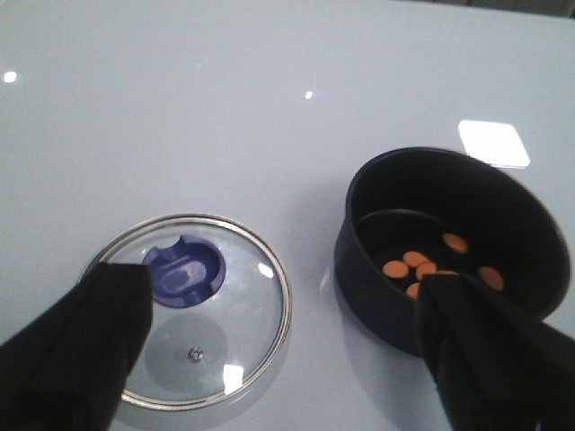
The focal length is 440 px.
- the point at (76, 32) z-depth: 581 mm
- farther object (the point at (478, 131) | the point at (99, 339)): the point at (478, 131)
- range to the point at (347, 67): 608 mm
